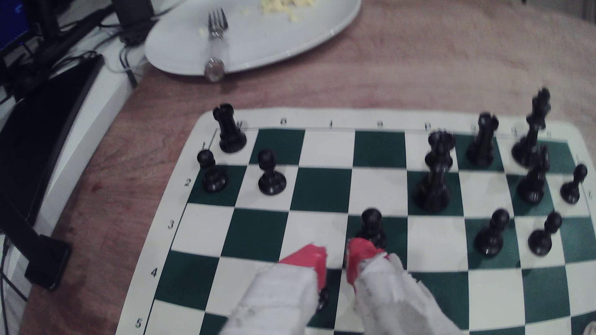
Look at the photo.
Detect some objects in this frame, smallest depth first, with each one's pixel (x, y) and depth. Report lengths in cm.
- black chess pawn: [539, 241]; 19.5 cm
- green and white chessboard: [494, 262]; 19.8 cm
- black chess pawn: [489, 241]; 19.9 cm
- black chess pawn: [372, 230]; 20.6 cm
- black chess pawn: [569, 191]; 21.3 cm
- black chess pawn: [530, 189]; 21.6 cm
- black chess pawn: [432, 194]; 22.2 cm
- black chess pawn: [526, 152]; 23.7 cm
- black chess pawn: [480, 153]; 24.2 cm
- black chess pawn: [272, 182]; 24.8 cm
- black chess pawn: [214, 180]; 25.6 cm
- black chess pawn: [233, 140]; 27.6 cm
- silver fork: [214, 69]; 30.1 cm
- white plate: [178, 43]; 39.7 cm

